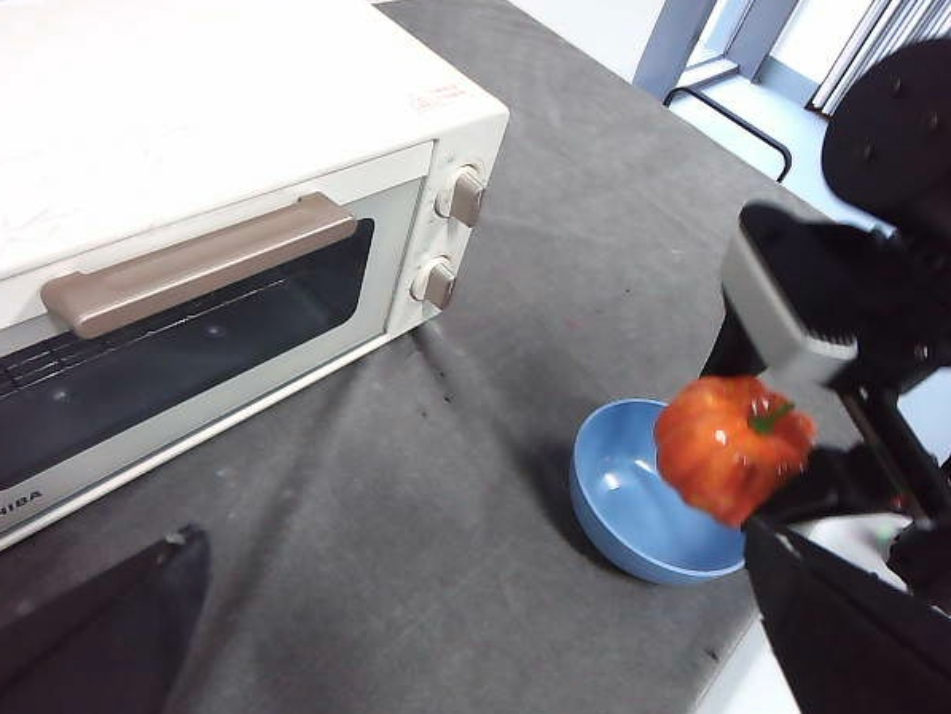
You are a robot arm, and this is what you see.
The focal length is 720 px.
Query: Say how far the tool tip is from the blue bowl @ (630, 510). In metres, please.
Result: around 0.418 meters
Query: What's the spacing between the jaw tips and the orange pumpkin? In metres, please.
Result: around 0.203 meters
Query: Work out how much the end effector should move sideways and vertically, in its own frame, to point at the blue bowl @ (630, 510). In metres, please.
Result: 0.106 meters to the right, then 0.208 meters down
